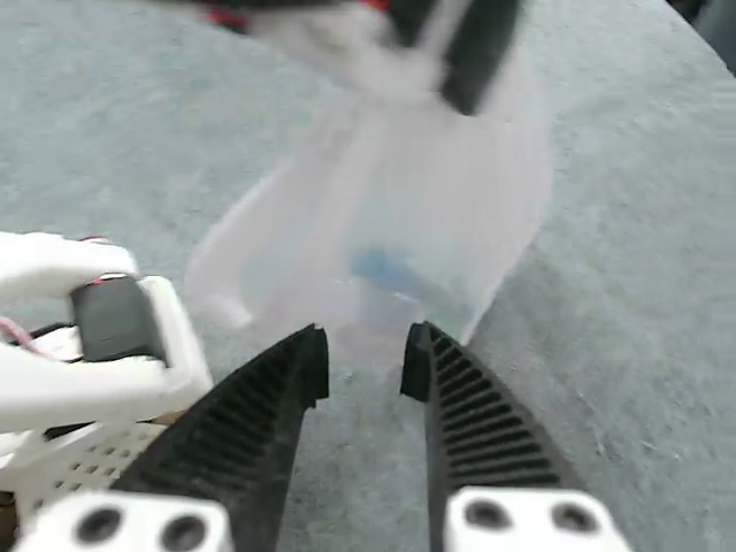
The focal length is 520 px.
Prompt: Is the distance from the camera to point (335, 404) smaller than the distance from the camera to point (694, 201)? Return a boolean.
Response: true

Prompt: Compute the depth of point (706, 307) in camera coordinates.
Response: about 13.8 inches

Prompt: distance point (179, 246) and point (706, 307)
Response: about 13.8 inches

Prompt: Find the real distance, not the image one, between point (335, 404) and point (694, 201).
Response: about 11.9 inches

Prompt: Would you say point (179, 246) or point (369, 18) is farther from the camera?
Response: point (179, 246)

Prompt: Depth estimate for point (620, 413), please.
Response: about 12.4 inches

